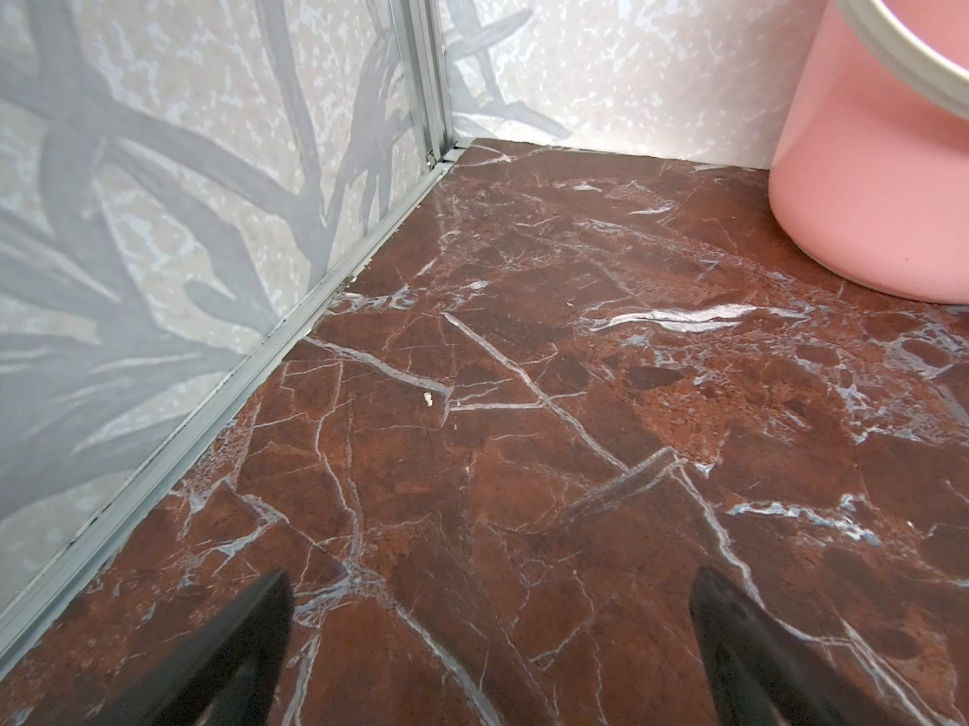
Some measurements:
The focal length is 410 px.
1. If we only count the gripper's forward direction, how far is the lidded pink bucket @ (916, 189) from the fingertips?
The lidded pink bucket @ (916, 189): 15 cm.
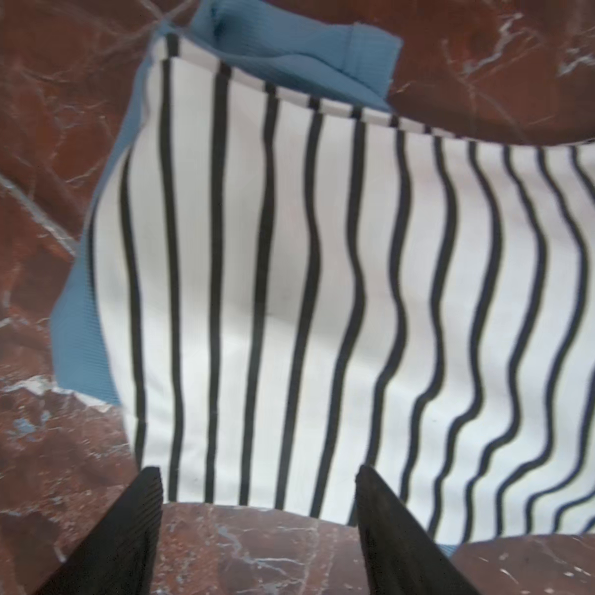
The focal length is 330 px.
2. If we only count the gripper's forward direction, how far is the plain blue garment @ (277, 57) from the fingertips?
The plain blue garment @ (277, 57): 11 cm.
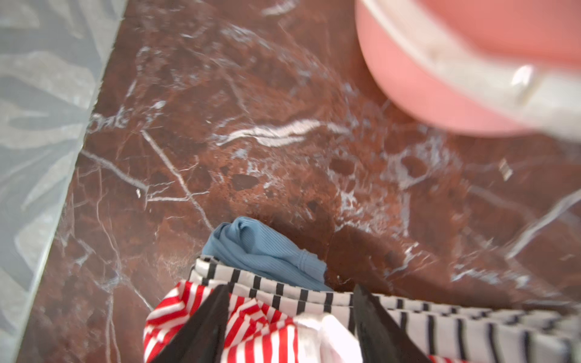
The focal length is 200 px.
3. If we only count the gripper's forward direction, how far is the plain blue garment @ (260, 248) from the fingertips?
The plain blue garment @ (260, 248): 6 cm.
